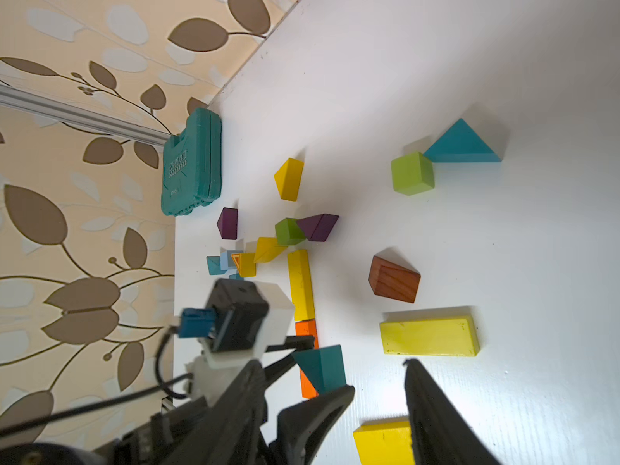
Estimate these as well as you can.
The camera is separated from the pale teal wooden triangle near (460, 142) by 208 mm.
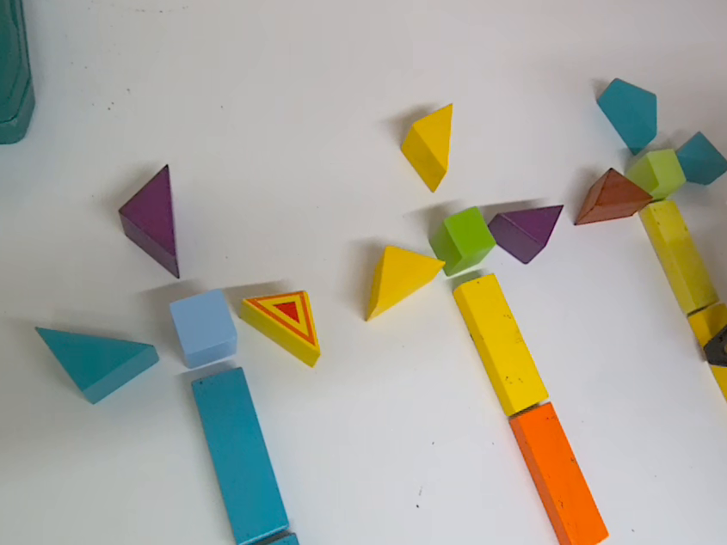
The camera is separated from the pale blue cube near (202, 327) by 325 mm.
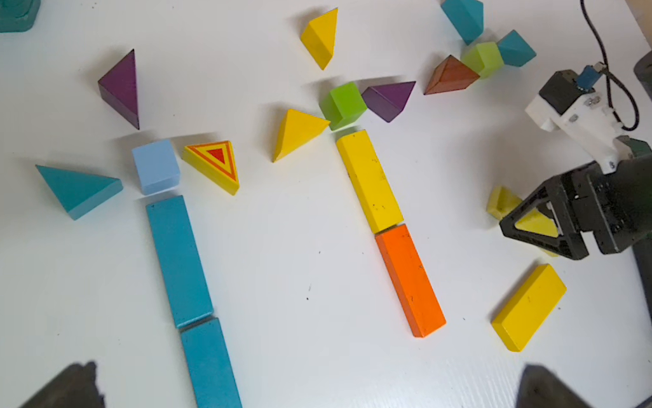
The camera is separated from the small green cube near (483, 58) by 473 mm.
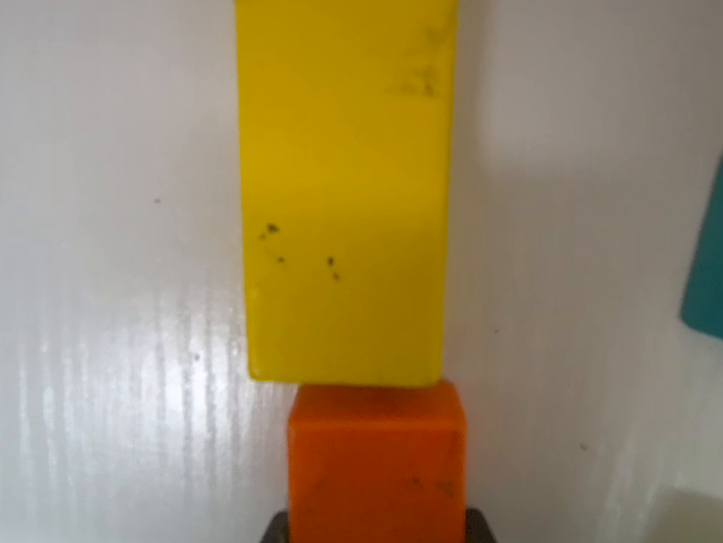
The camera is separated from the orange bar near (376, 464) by 79 mm.
